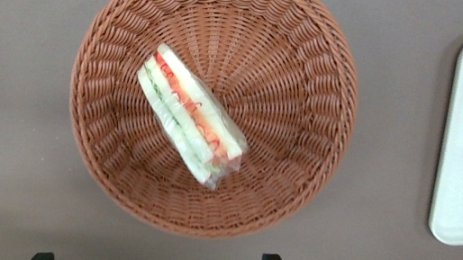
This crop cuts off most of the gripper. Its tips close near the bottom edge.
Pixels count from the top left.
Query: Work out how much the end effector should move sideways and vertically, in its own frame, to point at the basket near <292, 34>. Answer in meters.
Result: 0.122 meters to the right and 0.134 meters up.
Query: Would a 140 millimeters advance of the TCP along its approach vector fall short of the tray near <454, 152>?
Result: Yes.
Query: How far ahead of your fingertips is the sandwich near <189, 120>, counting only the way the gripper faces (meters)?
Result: Around 0.162 meters.
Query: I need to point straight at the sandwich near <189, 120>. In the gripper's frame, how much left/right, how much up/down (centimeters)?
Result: 1.5 centimeters to the right and 5.0 centimeters up.
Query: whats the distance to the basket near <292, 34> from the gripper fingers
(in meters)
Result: Around 0.285 meters.
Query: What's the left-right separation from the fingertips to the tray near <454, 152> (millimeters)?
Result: 335 millimeters to the right.
